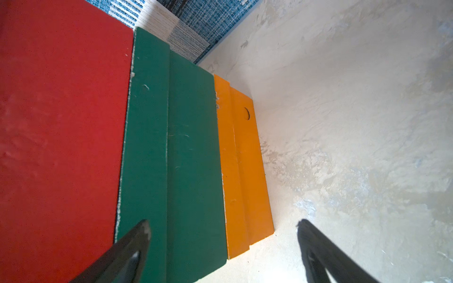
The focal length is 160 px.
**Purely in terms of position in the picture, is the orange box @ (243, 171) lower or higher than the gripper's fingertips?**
Higher

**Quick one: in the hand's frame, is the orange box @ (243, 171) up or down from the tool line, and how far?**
Down 7.0 cm

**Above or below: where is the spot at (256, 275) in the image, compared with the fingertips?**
Below

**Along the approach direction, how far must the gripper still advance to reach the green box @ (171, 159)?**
8.1 cm

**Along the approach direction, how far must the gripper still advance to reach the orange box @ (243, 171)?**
14.8 cm

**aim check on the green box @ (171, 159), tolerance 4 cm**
No

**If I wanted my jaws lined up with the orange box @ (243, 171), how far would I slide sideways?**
Right 2.9 cm

